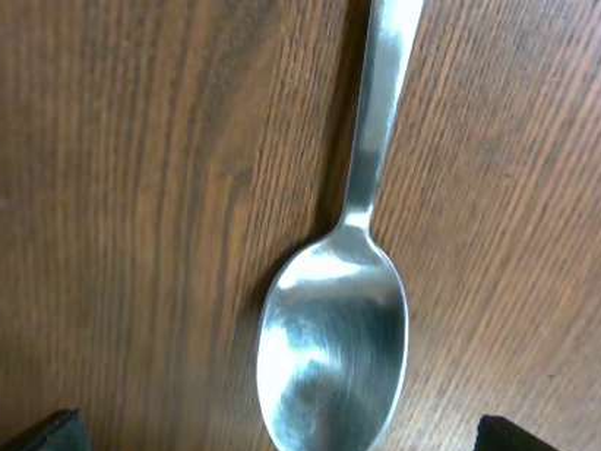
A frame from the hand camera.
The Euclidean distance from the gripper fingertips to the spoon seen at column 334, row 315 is 4.7 cm.
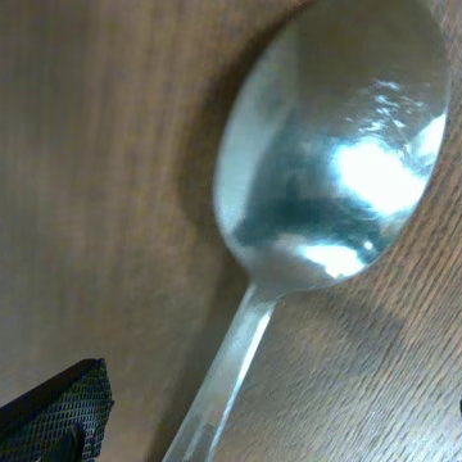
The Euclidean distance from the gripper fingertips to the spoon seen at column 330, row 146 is 5.4 cm.
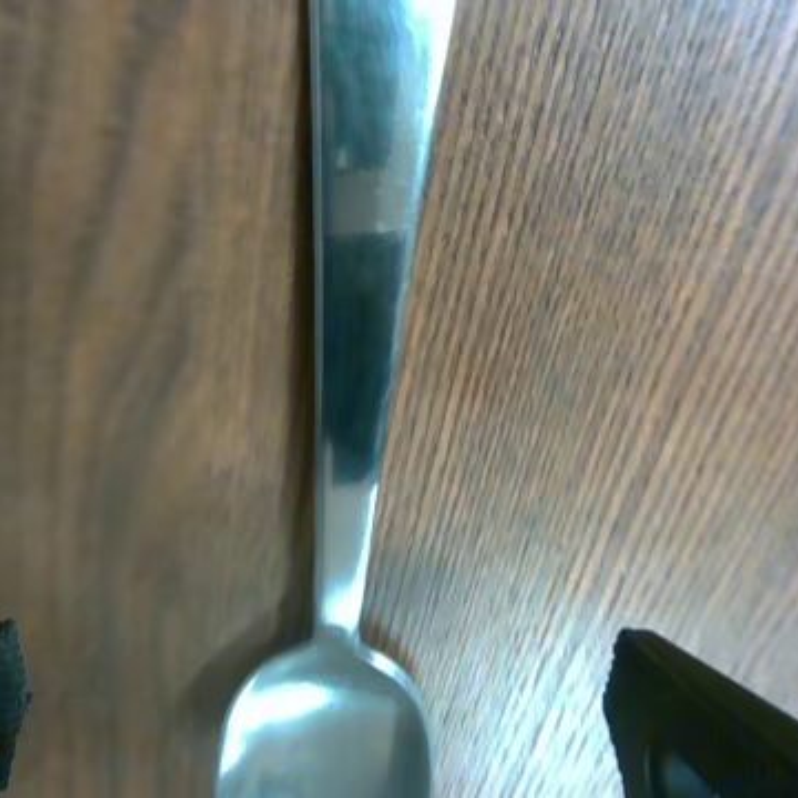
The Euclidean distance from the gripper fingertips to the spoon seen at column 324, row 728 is 5.2 cm.
